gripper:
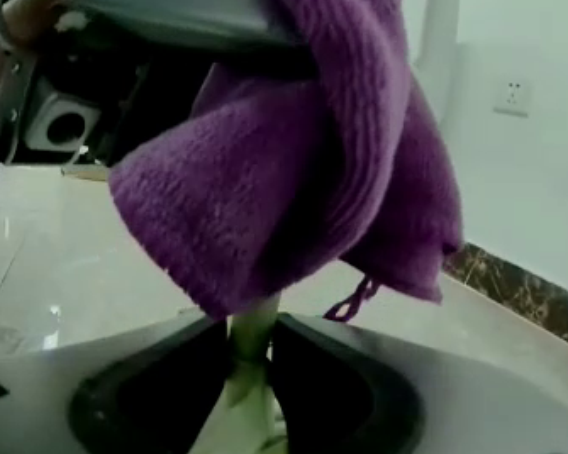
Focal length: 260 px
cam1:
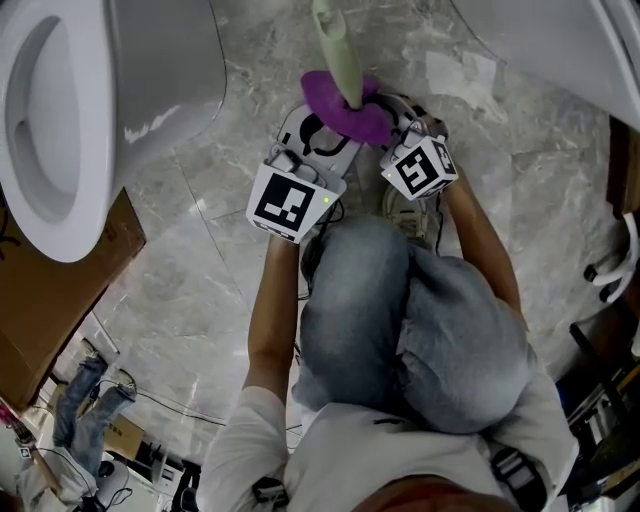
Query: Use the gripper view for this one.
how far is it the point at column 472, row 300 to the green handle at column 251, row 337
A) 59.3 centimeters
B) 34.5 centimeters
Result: A) 59.3 centimeters
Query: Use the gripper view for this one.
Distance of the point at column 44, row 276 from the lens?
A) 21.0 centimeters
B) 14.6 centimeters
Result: A) 21.0 centimeters
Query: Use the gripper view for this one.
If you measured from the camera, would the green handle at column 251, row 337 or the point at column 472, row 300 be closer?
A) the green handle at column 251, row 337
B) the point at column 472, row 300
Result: A) the green handle at column 251, row 337
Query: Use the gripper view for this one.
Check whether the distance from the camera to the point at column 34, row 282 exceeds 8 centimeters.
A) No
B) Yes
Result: B) Yes
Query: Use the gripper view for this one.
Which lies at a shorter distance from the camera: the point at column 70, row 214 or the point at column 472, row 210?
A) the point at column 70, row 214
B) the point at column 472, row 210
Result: A) the point at column 70, row 214
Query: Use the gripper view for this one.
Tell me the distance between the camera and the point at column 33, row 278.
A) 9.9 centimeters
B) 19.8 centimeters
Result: B) 19.8 centimeters
